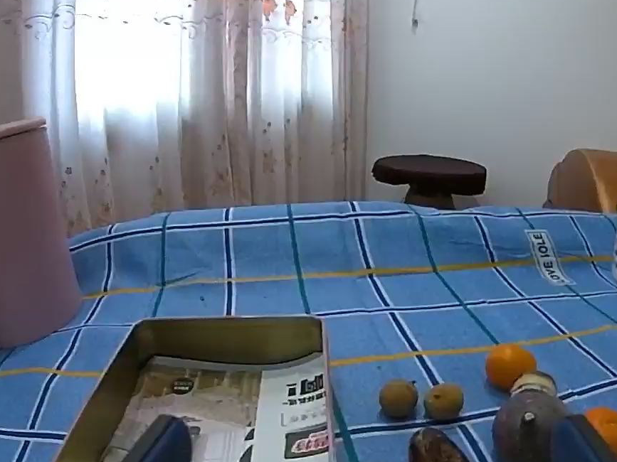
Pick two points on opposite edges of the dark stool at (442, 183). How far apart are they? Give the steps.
Real span ≈ 59.4 cm
Opposite edges: (371, 172), (485, 190)
Span in pixels = √((485 − 371)² + (190 − 172)²) = 115 px
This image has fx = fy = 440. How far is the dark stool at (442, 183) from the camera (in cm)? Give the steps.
Depth = focal length × real span ÷ span in pixels = 440 × 59.4 ÷ 115 = 227.3 cm
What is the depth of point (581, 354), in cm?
35.6
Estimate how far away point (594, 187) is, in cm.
134.4
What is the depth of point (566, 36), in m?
2.035
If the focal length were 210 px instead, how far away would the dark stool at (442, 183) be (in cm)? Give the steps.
Depth = focal length × real span ÷ span in pixels = 210 × 59.4 ÷ 115 = 108.5 cm
